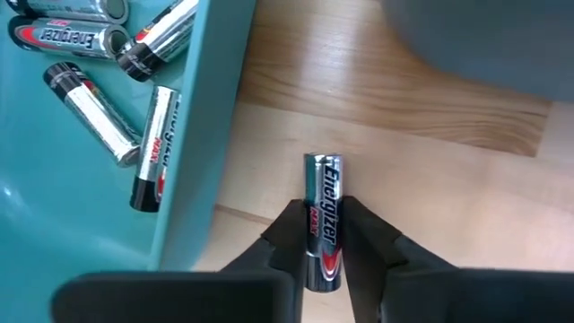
Query: Judging by depth only, is the surface at (96,254) nearer to the viewer than the silvery battery at (323,220)? Answer yes or no.
Result: No.
Query: Can you see whether the surface at (520,256) or the surface at (119,91) is farther from the camera?
Result: surface at (119,91)
Query: Camera-to-surface at (56,20) range? Measure in m. Number only.
Result: 0.108
Query: Looking at this photo, what's the depth of the surface at (470,100)? Measure in m. Number only.
Result: 0.091
Query: What's the distance between the silvery battery at (323,220) and the surface at (404,122)? Measure in m. Number only.
Result: 0.042
Query: How far does the camera sit from the surface at (404,122)? Measure in m. Number only.
Result: 0.096
Query: Compute the norm of the vector from the surface at (56,20) to the surface at (499,171). Measure in m. Number only.
Result: 0.165
